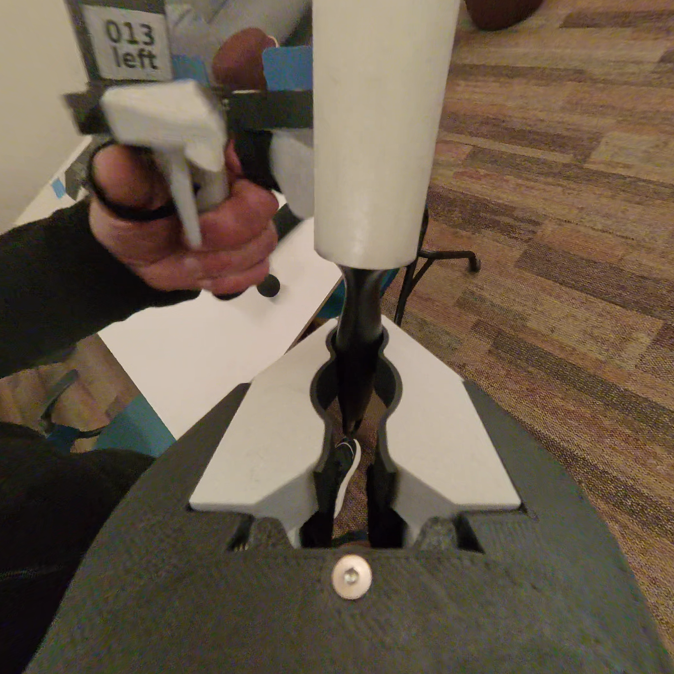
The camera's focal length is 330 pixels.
Of the point at (635, 145) and the point at (11, 393), the one farther from the camera is the point at (11, 393).
The segment joining the point at (31, 487) and the point at (349, 332) has a length of 0.29 m.
The range from the camera to the point at (617, 103) is 1.34 m.
Seen from the camera, of the point at (349, 332) and the point at (31, 487) the further one is the point at (31, 487).
The estimated distance from the point at (635, 145) to the point at (429, 211) is 0.80 m.
